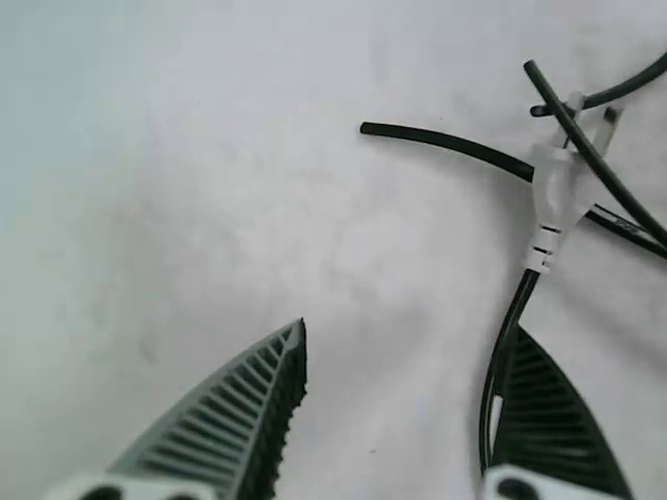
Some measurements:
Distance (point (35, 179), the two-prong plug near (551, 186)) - 21.1 centimeters.
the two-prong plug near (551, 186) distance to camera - 14.8 centimeters.
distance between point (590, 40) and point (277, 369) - 15.4 centimeters.
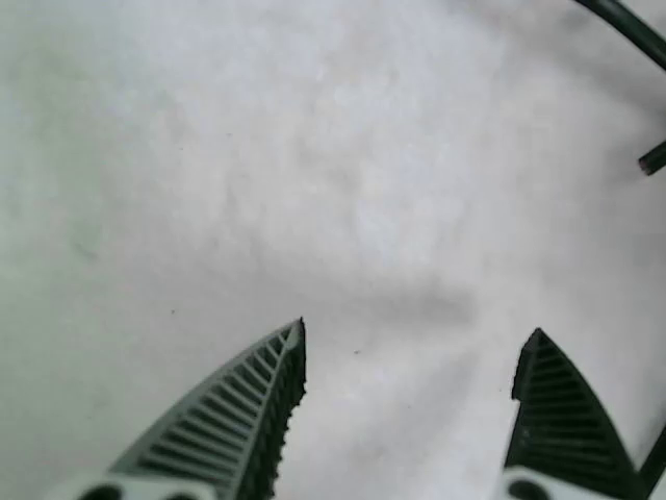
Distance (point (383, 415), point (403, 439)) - 0.9 centimeters.
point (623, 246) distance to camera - 12.3 centimeters.
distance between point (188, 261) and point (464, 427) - 9.2 centimeters.
